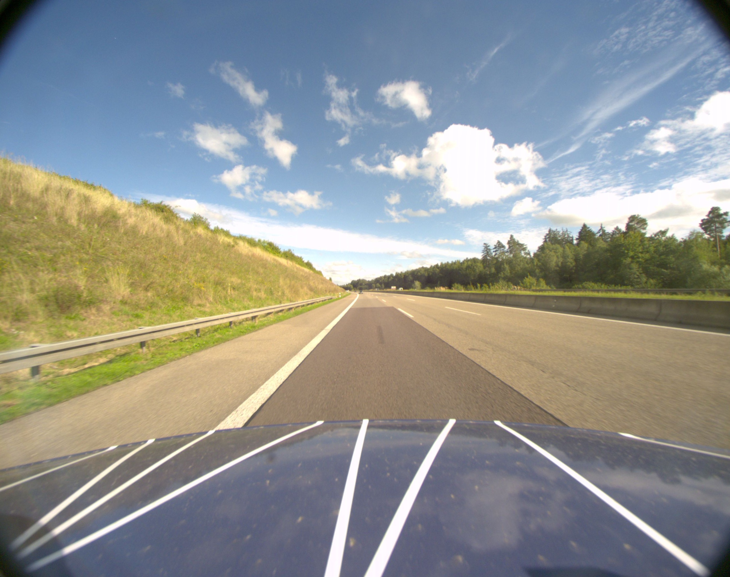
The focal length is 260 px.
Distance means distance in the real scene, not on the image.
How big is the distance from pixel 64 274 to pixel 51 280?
0.80 meters

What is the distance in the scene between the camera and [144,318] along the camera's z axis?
31.0 feet

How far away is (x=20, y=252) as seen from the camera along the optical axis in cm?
872

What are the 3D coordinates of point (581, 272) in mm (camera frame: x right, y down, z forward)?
(60841, -5320, 72672)

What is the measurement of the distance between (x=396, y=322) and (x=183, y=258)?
51.3 feet

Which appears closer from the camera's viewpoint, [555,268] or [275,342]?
[275,342]

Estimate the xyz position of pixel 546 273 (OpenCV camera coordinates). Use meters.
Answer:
(53.57, -5.17, 76.33)

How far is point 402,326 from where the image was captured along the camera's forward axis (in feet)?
35.8

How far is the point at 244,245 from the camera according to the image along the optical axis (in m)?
38.9

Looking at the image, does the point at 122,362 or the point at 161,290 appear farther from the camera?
the point at 161,290

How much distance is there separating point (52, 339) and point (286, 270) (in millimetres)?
41055

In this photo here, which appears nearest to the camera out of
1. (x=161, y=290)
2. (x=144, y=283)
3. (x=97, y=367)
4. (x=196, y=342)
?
(x=97, y=367)

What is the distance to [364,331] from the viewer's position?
1005 cm

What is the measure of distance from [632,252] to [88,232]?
86492 mm

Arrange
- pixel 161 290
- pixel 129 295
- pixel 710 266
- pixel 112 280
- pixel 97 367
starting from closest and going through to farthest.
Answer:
pixel 97 367, pixel 112 280, pixel 129 295, pixel 161 290, pixel 710 266

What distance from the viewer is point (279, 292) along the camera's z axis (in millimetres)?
26991

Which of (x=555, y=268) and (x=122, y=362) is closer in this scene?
(x=122, y=362)

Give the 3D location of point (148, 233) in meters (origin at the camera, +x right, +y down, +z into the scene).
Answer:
(-14.94, -3.92, 17.55)

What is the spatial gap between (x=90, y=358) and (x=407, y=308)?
1774 cm

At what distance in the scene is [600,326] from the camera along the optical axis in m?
9.45

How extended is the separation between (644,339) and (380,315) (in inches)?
424

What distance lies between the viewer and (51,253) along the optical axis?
9.59m

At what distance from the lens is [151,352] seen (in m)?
7.75
